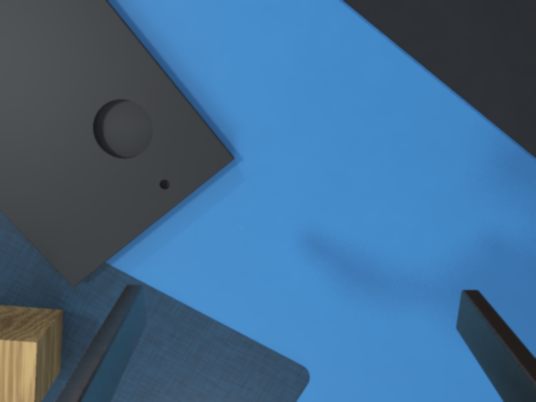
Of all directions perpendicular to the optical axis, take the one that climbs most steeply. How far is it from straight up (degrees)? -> 78
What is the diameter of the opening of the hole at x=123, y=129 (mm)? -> 33
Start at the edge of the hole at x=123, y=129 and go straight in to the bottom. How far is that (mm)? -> 7
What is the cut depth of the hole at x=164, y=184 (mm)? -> 7
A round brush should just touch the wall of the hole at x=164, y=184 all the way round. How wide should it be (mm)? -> 6
